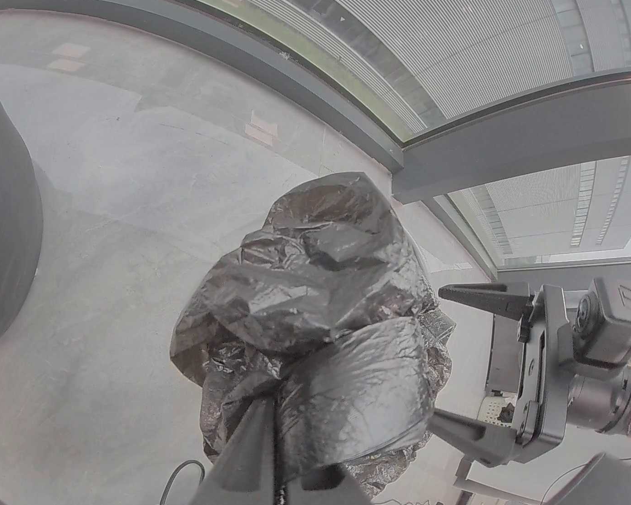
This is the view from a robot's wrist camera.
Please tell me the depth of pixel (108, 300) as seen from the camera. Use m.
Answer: 0.22 meters
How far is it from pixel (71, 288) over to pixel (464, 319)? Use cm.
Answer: 138 centimeters
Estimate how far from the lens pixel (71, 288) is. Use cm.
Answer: 19 centimeters
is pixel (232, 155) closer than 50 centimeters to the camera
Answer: Yes
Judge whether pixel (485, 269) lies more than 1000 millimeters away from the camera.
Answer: Yes
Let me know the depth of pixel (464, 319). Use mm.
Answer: 1062 millimeters
